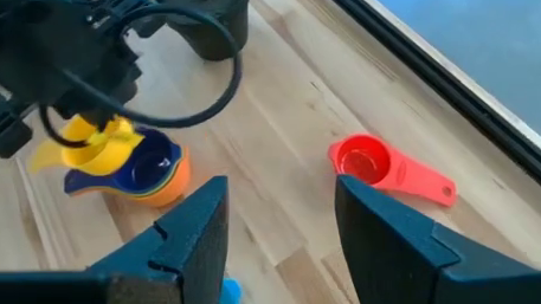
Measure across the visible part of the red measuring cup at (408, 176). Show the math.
True size ≈ 13.8 cm
Endpoints: (333, 145), (456, 196)
Size in pixels = √((456 − 333)² + (196 − 145)²) = 133 px
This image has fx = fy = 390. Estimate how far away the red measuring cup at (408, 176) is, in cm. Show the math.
Depth = focal length × true size / size in pixels = 390 × 13.8 / 133 = 40.5 cm
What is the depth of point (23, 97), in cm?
22.1
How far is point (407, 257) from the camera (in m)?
0.067
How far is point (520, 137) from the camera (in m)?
0.400
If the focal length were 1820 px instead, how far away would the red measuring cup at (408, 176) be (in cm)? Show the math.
Depth = focal length × true size / size in pixels = 1820 × 13.8 / 133 = 188.8 cm
